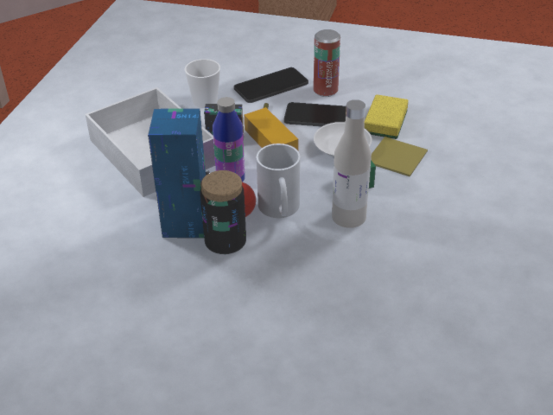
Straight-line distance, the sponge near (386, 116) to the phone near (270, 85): 0.28 metres.
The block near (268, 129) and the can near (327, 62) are 0.21 metres apart.
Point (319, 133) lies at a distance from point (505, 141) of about 0.36 metres.
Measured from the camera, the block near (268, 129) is 1.53 metres away.
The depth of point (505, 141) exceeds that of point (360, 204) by 0.21 metres.
